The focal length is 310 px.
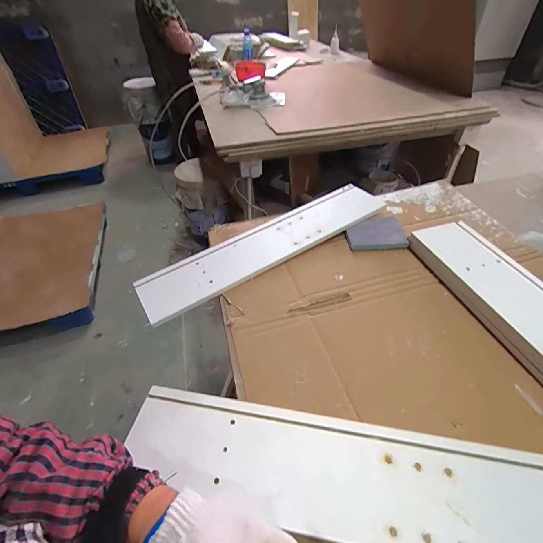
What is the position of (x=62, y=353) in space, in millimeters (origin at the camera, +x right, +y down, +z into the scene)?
(-958, 376, 1418)

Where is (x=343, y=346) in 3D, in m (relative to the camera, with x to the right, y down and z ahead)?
(0.112, 0.118, 0.483)

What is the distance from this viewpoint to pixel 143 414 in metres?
0.401

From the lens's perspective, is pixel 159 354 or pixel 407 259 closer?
pixel 407 259

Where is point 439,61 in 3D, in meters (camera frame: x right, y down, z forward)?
(0.945, -1.187, 1.743)

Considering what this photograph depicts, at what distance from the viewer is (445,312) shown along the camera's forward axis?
0.517m

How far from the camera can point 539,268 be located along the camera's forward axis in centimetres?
60.5

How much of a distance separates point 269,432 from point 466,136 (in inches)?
65.80

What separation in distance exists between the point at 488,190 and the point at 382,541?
0.844 m

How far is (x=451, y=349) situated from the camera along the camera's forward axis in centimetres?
46.8

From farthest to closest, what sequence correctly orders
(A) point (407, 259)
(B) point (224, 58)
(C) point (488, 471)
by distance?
(B) point (224, 58), (A) point (407, 259), (C) point (488, 471)

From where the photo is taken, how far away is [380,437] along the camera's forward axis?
1.224 feet

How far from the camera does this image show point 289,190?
180.3cm

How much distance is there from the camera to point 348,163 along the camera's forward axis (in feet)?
6.762

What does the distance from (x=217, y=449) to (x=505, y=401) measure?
0.384 m

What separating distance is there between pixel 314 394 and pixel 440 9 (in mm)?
1983

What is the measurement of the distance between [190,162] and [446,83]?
1.506m

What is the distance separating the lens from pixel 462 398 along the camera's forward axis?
0.417 metres

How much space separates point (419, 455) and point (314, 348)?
0.608 ft

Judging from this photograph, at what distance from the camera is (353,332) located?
500mm

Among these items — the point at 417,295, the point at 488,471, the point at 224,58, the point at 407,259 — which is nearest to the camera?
the point at 488,471
